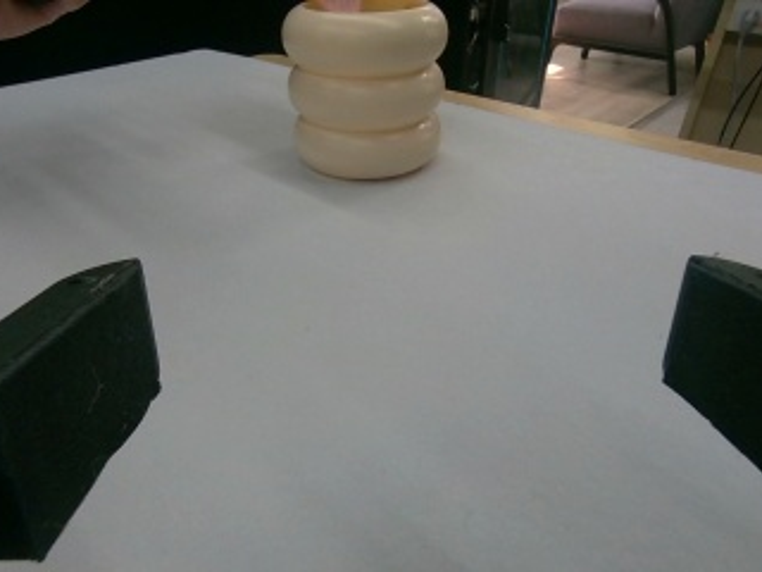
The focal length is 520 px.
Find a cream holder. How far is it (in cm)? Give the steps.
Location: (365, 77)
Edge pixels: (289, 91), (441, 91)
Apparent size = 441 - 289 = 152 px
True size ≈ 9.6 cm
Distance = focal length × true size / apparent size = 520 × 9.6 / 152 = 32.8 cm
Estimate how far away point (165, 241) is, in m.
0.281
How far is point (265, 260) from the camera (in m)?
0.264
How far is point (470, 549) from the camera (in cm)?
14.2
